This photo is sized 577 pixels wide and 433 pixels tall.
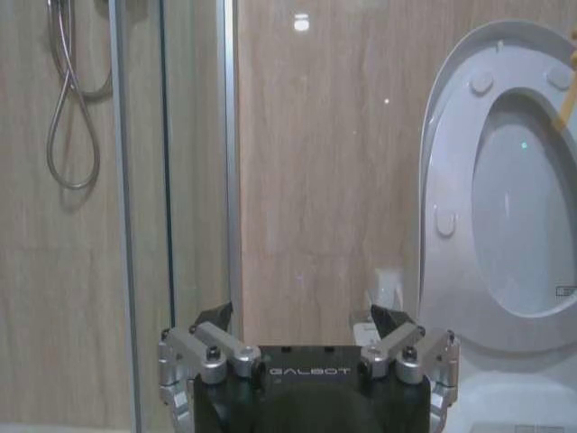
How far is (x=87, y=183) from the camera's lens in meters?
0.87

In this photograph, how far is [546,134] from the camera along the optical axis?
54.4 cm

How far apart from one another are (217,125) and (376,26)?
1.617 ft

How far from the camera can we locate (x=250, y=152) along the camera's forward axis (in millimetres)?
857

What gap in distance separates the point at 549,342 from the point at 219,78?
32.39 inches

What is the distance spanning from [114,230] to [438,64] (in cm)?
102.1

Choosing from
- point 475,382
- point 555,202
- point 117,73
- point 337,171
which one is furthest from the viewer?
point 337,171

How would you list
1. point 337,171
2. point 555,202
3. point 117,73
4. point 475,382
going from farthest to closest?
point 337,171
point 555,202
point 475,382
point 117,73

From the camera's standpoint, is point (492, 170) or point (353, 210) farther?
point (353, 210)

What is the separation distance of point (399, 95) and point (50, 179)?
105.7 cm

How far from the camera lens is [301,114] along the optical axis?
846 millimetres

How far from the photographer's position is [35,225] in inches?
34.94

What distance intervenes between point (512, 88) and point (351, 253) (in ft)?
1.55

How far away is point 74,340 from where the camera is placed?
35.64 inches

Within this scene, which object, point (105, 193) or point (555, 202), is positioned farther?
point (105, 193)

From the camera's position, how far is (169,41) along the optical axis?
1.583ft

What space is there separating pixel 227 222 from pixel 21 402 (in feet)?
2.57

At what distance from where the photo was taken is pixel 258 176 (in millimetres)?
857

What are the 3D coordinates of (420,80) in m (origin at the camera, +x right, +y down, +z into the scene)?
(0.372, -0.300, 0.824)

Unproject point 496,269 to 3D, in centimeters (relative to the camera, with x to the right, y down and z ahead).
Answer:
(40.6, 7.1, 56.6)

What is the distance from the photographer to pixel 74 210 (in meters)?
0.88

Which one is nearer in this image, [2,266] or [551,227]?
[551,227]

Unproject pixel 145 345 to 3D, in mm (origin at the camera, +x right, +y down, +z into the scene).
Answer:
(-214, 139, 431)
